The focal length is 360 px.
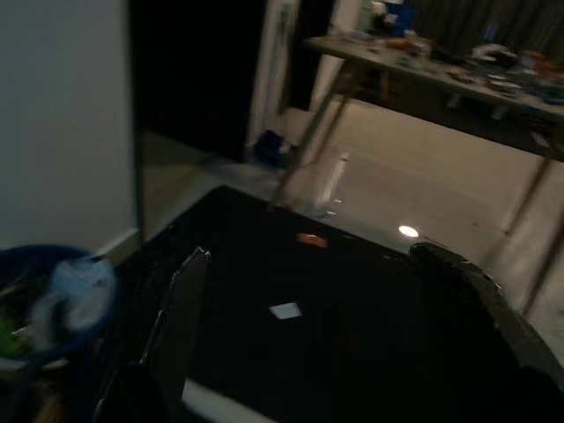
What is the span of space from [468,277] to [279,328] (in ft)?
3.321

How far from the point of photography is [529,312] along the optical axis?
1.281 metres

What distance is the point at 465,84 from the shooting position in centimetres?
112.7

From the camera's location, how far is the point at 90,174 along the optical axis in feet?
2.953

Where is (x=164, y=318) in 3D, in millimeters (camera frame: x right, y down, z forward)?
(-25, 22, 74)

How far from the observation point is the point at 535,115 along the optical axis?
105.2 cm

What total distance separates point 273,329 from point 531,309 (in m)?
0.935

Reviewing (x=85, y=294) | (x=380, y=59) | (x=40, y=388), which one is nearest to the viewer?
(x=40, y=388)

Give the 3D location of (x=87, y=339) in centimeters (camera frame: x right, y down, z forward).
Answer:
(-37.4, 24.3, 68.3)

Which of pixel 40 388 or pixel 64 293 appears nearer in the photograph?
pixel 40 388

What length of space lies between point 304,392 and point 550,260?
0.937m

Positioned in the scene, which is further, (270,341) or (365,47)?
(365,47)

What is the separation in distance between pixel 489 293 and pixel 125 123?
1011 mm

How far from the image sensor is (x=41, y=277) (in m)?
0.765

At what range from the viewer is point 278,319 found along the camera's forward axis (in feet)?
3.486

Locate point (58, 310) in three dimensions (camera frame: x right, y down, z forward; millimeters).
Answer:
(-447, 196, 711)

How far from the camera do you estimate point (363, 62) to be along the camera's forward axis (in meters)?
1.144

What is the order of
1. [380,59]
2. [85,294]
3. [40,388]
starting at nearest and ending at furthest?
[40,388]
[85,294]
[380,59]

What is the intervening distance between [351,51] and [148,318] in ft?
4.148

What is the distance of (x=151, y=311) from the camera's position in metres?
0.073

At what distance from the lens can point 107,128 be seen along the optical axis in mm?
896

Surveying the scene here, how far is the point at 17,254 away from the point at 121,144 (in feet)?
1.175

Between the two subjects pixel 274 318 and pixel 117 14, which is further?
pixel 274 318
